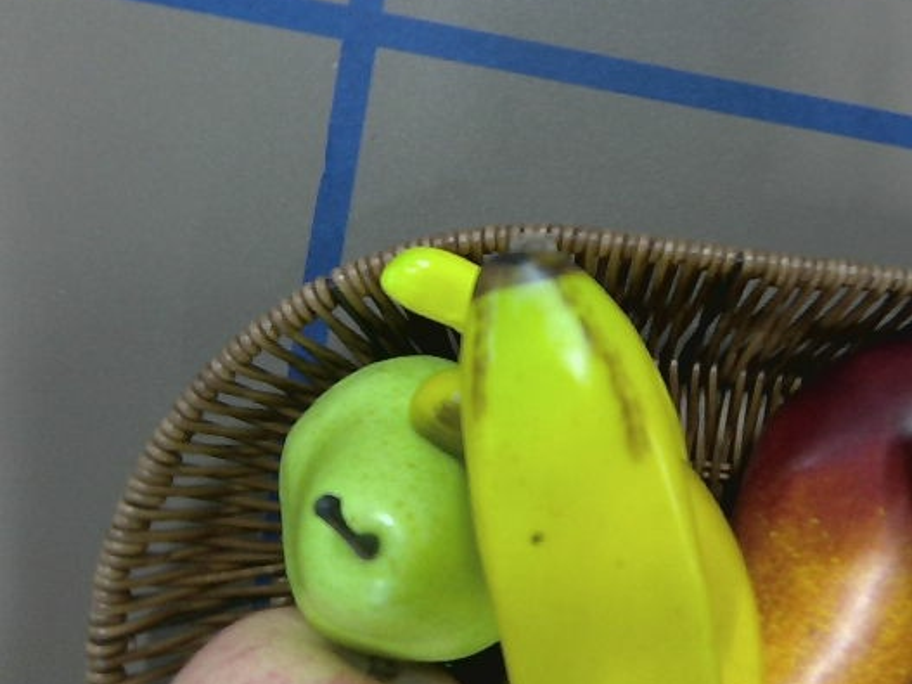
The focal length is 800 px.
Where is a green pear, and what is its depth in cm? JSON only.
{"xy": [383, 565], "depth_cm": 15.8}
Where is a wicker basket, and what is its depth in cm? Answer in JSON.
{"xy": [736, 322], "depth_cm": 22.4}
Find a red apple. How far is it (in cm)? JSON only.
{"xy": [267, 669], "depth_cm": 17.9}
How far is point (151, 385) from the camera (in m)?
0.24
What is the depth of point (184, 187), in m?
0.23
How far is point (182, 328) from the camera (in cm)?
23.8
